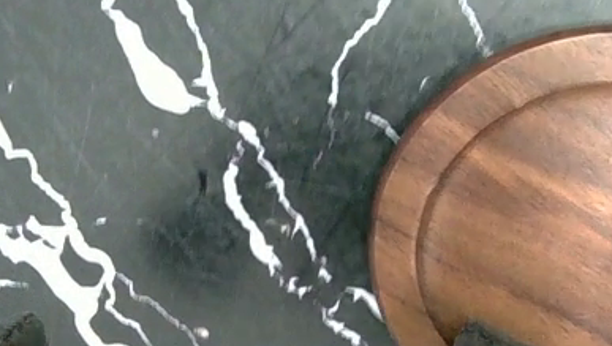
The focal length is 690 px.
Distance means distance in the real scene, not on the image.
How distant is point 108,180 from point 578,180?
105 mm

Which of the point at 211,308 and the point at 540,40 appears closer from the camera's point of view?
the point at 540,40

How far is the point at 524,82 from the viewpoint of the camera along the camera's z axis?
137 millimetres

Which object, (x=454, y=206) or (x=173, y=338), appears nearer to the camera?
(x=454, y=206)

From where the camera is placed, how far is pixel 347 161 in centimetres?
15.4

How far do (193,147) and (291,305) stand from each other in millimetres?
44

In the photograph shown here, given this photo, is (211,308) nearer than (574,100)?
No

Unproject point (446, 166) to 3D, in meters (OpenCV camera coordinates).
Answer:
(0.028, -0.001, 0.143)

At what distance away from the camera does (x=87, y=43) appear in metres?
0.158

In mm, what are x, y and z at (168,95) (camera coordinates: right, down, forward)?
(-32, -17, 158)

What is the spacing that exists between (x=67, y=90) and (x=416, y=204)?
8.5 centimetres

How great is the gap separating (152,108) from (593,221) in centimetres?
9.8

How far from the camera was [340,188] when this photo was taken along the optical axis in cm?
15.6

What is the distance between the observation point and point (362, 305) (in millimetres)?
160

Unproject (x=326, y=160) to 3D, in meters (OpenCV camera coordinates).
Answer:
(0.004, -0.002, 0.155)

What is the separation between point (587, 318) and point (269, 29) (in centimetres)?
9.1

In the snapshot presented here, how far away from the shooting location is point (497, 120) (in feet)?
0.460

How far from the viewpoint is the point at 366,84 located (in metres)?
0.150

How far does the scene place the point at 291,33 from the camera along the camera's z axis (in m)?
0.150

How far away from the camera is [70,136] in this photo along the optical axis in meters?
0.164
